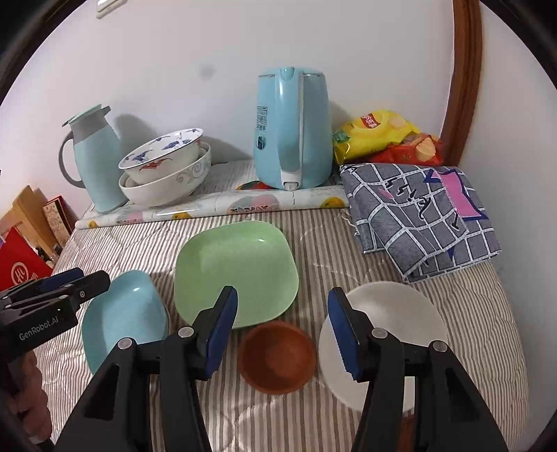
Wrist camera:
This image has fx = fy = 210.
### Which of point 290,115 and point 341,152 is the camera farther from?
point 341,152

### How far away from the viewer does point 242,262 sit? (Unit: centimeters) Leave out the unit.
27.8

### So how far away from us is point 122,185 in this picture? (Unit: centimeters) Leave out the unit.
30.4

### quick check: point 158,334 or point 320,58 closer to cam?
point 158,334

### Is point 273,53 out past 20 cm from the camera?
Yes.

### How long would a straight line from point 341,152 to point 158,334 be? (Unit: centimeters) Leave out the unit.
39.7

